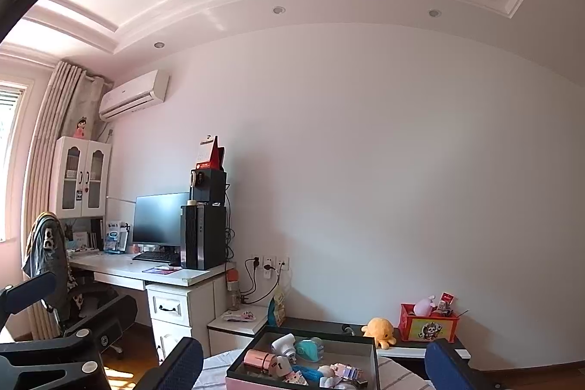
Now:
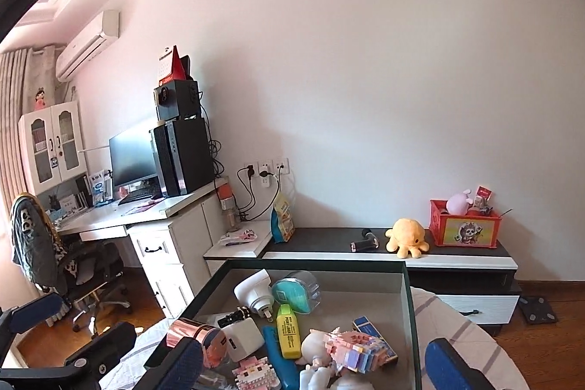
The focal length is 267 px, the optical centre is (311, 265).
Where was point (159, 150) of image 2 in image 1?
[187, 226]
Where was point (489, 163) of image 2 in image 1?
[453, 273]
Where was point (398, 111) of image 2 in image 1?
[383, 230]
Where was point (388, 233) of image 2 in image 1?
[364, 329]
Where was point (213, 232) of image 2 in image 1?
[217, 307]
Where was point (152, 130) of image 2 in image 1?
[184, 207]
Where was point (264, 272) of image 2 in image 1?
[291, 335]
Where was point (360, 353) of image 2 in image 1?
[350, 369]
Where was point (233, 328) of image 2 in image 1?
[281, 358]
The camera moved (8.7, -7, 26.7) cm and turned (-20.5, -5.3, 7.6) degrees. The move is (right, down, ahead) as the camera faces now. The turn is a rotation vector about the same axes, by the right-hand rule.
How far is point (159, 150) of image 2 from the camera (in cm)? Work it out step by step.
Same point in image 1: (187, 226)
Lens distortion: too large to triangulate
Depth by eye ≈ 102.3 cm
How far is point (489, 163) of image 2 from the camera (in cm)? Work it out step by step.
Same point in image 1: (453, 273)
Lens distortion: too large to triangulate
Depth by eye ≈ 107.5 cm
